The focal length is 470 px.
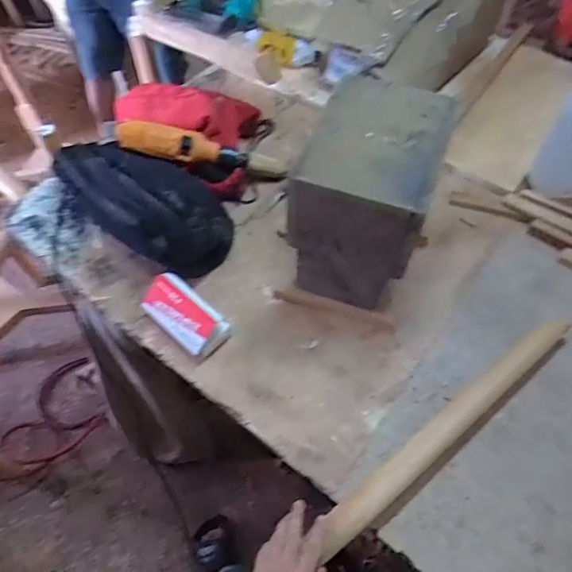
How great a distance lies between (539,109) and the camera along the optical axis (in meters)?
1.047

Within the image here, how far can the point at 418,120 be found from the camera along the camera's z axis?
0.627 m

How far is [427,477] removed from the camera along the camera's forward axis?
0.643m

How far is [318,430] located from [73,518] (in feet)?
3.117

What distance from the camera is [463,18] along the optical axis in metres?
1.004

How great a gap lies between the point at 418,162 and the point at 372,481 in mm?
428

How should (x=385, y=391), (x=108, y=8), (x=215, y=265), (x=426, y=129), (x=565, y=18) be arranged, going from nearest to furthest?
1. (x=426, y=129)
2. (x=385, y=391)
3. (x=215, y=265)
4. (x=565, y=18)
5. (x=108, y=8)

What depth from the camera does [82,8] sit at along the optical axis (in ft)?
5.068

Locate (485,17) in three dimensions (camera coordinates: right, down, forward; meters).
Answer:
(0.437, -0.590, 1.032)

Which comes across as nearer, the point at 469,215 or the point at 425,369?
the point at 425,369

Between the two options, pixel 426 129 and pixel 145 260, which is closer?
pixel 426 129

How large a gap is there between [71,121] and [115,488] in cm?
184.6

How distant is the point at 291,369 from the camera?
2.356 feet

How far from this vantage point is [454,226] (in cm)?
83.9

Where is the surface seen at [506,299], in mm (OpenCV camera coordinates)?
(380, 23, 811)

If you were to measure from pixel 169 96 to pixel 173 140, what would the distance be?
167 millimetres

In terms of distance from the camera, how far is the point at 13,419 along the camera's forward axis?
60.03 inches

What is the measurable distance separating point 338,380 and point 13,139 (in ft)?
6.959

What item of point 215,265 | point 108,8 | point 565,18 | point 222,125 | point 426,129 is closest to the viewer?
point 426,129

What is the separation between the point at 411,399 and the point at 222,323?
1.004 ft

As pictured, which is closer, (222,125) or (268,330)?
(268,330)

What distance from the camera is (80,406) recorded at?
143.8 cm

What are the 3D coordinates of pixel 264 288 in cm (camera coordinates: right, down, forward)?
(-3.5, 0.5, 79.0)
